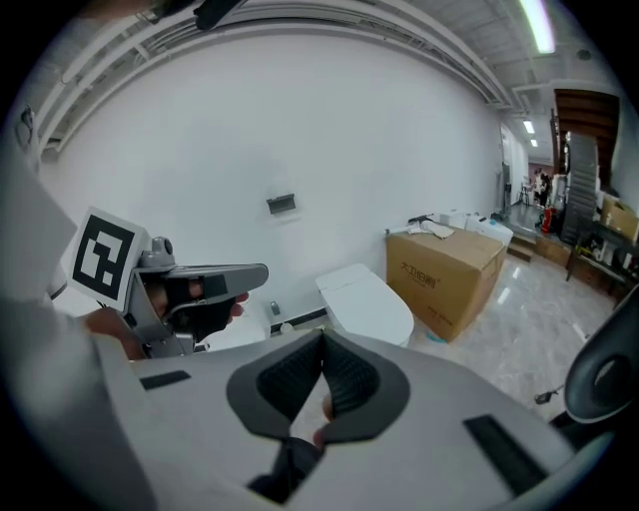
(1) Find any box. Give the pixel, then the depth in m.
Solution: (450, 268), 0.764 m
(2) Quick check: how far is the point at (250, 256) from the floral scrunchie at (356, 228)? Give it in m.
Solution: no floral scrunchie in this image
